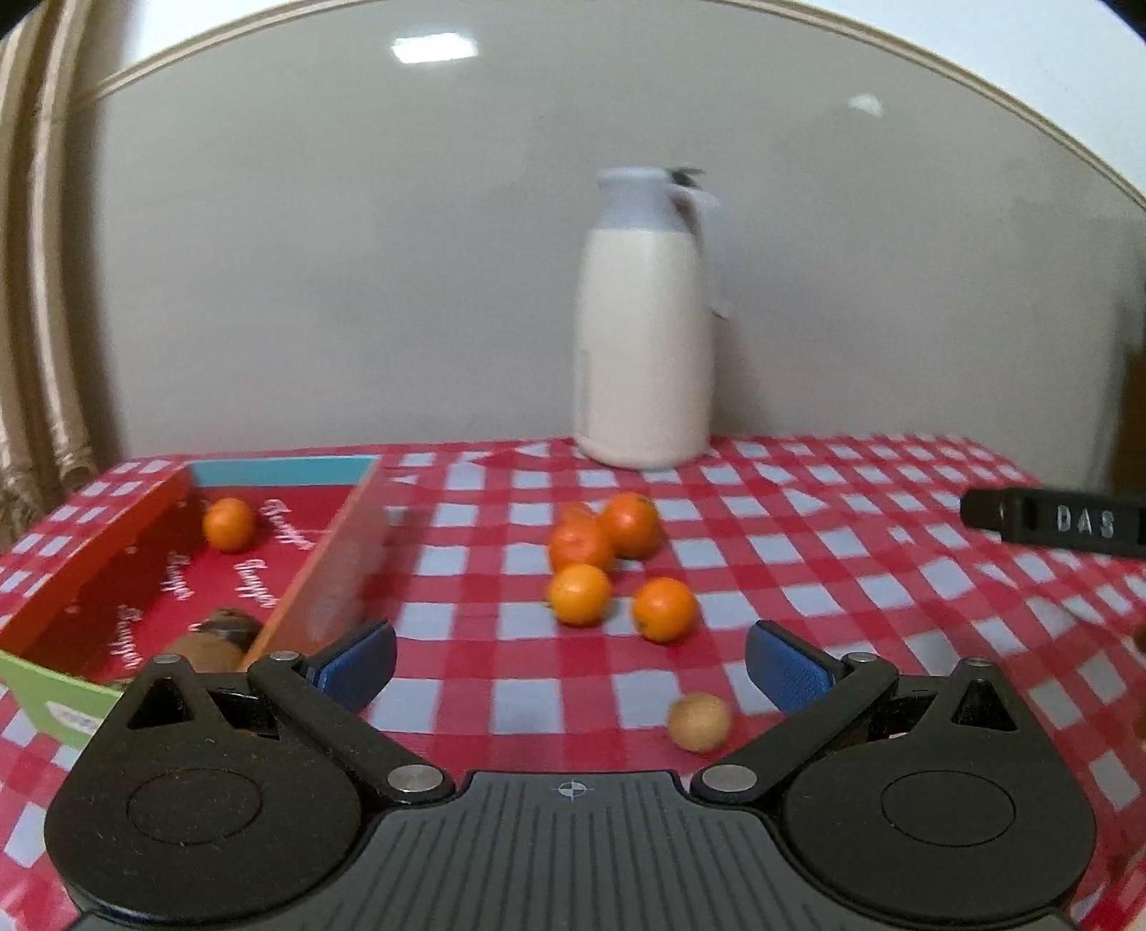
If the small tan fruit at (700,722) started tipping sideways toward the brown kiwi, which side of the small tan fruit at (700,722), right or left as the camera sees it, would need a brace?
left

Which way should the brown kiwi slide to get closer to the centre of the photo, right or left?
right

If a gripper is opened to exactly fit the white jug and then used on the small tan fruit at (700,722), would the opening be too wide or too narrow?
too wide

After rotating the image 180 degrees, would the small tan fruit at (700,722) be shown higher than the white jug?
yes

Would the gripper need to open less wide for the white jug than for the small tan fruit at (700,722)?
no

